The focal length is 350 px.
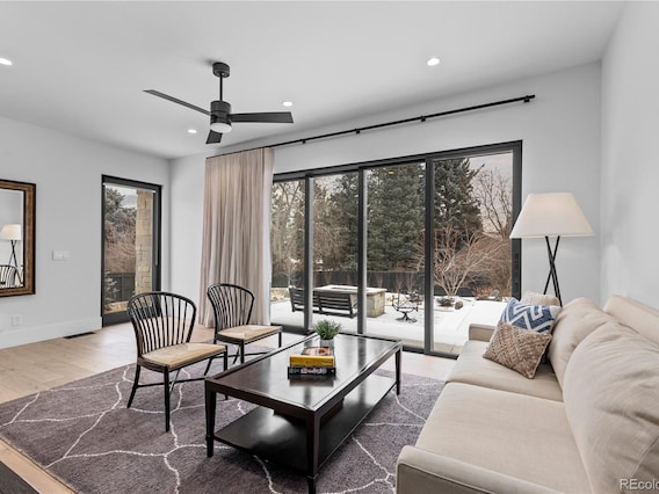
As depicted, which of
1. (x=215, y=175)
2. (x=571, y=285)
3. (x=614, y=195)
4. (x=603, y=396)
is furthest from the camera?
(x=215, y=175)

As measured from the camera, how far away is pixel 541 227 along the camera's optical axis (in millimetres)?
2501

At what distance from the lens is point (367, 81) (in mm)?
3264

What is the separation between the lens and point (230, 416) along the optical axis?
242 cm

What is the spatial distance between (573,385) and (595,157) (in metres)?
2.41

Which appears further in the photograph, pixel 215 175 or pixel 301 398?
pixel 215 175

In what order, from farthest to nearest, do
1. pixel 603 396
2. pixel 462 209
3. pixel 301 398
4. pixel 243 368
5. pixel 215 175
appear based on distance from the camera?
1. pixel 215 175
2. pixel 462 209
3. pixel 243 368
4. pixel 301 398
5. pixel 603 396

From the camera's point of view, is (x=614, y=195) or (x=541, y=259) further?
(x=541, y=259)

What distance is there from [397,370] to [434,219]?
5.66 feet

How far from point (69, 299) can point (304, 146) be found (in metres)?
3.81

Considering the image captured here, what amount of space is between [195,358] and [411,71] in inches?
116

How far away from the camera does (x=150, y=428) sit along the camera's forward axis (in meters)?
2.26

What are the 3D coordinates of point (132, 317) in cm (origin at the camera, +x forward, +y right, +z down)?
(256, -147, 52)

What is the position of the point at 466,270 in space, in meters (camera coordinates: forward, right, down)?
(3.62, 1.42, 0.24)

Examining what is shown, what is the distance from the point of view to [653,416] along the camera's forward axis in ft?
2.89

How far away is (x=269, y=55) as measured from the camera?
2.79m

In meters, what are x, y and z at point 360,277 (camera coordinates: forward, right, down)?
(4.22, 0.37, 0.37)

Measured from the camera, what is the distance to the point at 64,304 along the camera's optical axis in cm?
461

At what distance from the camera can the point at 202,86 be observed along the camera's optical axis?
3.32 meters

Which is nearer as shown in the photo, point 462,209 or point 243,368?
point 243,368

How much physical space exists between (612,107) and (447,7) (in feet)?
4.86

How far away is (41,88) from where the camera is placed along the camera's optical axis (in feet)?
10.9

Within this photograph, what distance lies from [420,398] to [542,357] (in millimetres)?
990
